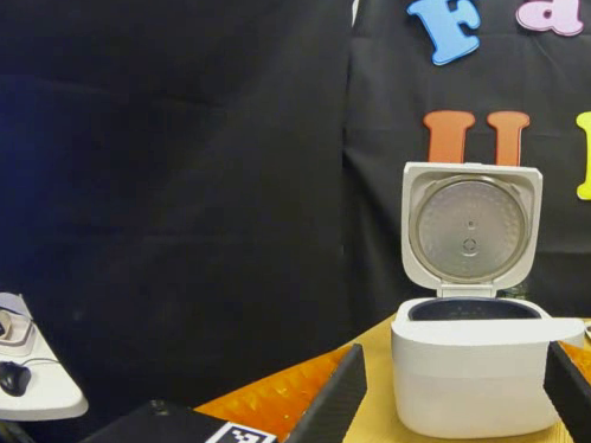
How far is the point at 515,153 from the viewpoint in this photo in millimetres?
856

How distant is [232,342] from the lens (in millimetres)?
937

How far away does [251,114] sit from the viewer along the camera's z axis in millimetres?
937

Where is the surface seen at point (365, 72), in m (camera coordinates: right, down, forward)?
(0.188, -0.520, 1.084)

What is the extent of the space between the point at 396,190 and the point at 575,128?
0.54 m

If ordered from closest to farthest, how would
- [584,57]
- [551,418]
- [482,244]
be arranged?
[551,418] < [482,244] < [584,57]

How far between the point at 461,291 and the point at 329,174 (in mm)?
617

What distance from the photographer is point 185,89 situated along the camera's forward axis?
32.79 inches

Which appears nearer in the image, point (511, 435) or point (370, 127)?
point (511, 435)

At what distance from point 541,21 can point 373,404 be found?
3.855 ft

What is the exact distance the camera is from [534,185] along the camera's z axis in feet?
1.57

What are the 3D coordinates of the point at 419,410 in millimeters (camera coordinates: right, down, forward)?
(106, 232, 345)

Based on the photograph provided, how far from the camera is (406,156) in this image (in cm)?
101.6

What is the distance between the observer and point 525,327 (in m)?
0.32

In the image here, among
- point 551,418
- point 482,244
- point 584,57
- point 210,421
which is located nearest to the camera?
point 210,421

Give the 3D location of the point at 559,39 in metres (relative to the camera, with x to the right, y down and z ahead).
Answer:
(0.705, -0.606, 0.766)

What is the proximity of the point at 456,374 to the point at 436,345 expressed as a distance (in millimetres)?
42

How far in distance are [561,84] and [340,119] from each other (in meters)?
0.66

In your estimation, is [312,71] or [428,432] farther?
[312,71]

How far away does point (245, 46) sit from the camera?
900 millimetres

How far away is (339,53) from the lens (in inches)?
42.29

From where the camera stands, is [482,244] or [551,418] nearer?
[551,418]

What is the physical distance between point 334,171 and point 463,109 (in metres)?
0.42
